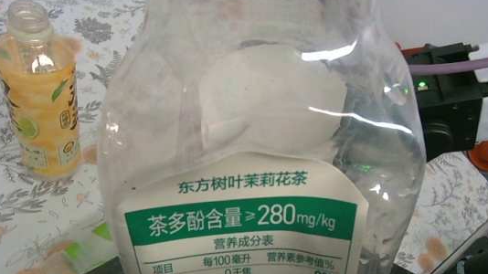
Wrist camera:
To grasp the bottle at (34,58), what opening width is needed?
Approximately 62 millimetres.

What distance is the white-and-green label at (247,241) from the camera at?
Approximately 72 millimetres.

